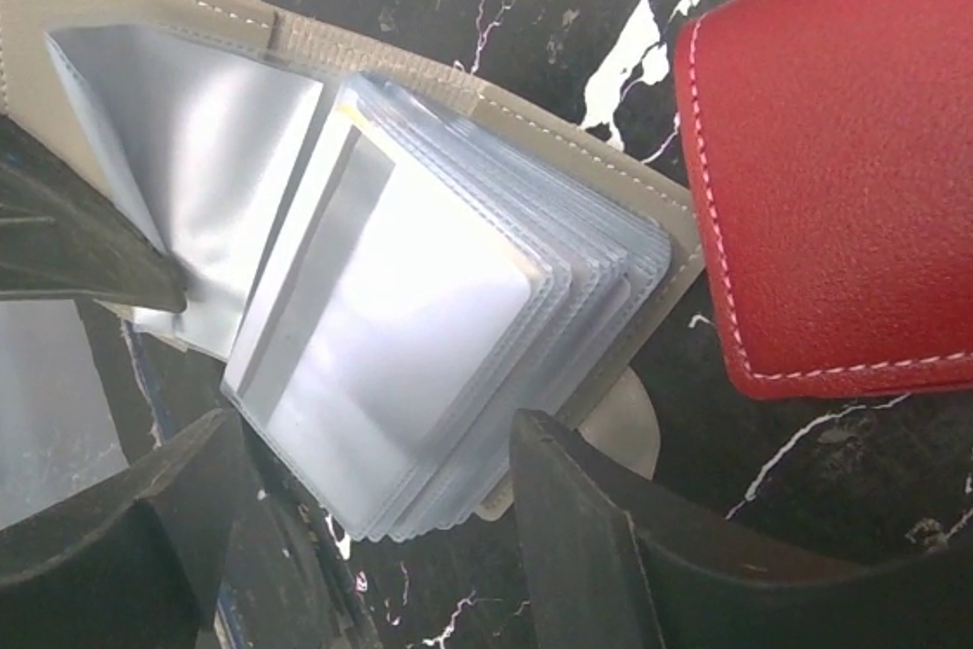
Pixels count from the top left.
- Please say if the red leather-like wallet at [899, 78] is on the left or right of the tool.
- right
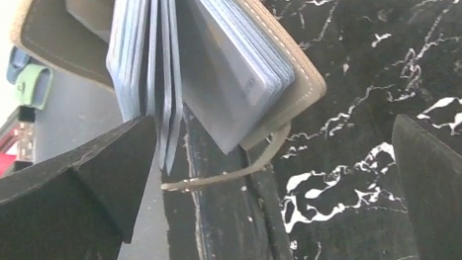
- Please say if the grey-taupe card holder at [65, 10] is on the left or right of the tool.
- left
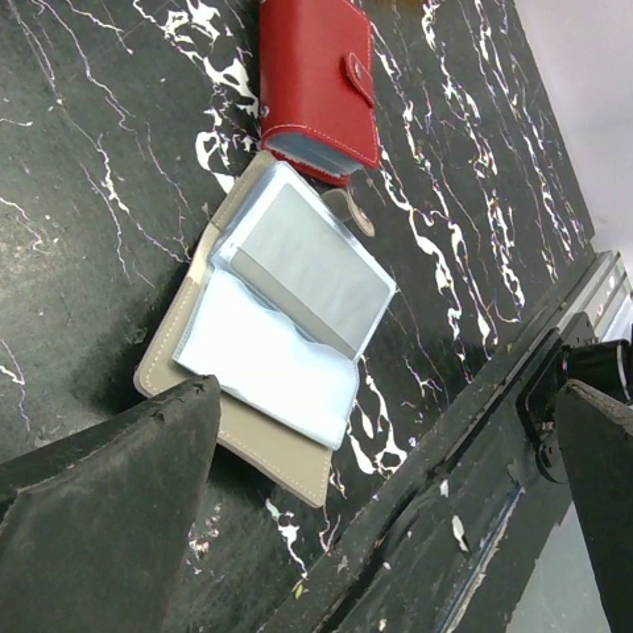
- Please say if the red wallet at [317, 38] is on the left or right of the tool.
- left
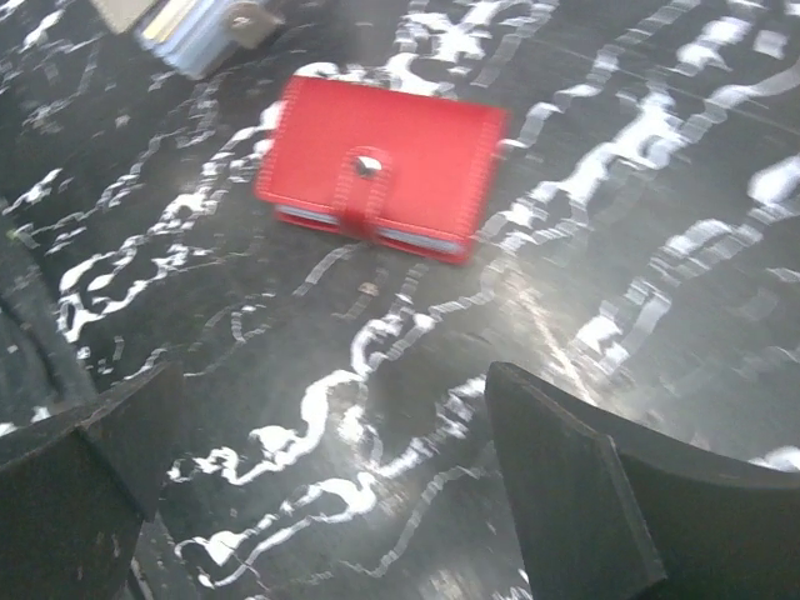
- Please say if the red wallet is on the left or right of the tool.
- right
